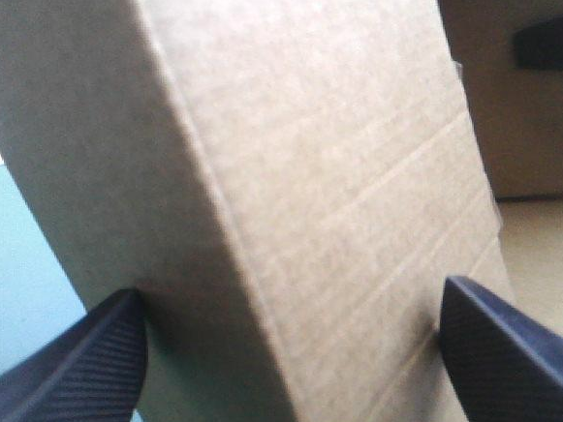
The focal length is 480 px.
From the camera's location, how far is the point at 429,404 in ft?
0.41

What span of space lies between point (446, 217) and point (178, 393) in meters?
0.09

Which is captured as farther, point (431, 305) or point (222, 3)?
point (431, 305)

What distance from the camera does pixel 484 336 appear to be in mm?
96

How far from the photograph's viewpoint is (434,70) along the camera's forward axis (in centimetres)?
15.3

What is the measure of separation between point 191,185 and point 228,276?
18mm

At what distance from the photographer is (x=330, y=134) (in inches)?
4.31

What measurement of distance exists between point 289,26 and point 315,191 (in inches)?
1.45

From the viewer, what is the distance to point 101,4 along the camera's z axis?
3.28 inches

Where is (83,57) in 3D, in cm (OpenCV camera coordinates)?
(-3.8, -3.0, 9.3)

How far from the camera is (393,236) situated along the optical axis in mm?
122

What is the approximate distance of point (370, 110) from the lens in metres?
0.12

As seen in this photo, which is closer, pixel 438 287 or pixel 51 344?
pixel 51 344

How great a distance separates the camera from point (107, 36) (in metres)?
0.09

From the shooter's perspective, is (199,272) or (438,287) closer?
(199,272)

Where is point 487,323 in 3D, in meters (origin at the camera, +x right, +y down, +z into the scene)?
(0.040, 0.022, 0.095)

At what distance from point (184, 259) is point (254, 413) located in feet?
0.12

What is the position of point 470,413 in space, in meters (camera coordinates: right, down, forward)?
(0.041, 0.044, 0.106)

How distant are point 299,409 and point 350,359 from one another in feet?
0.06

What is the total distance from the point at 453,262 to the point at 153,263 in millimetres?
88

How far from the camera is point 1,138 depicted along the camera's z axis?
0.464 ft
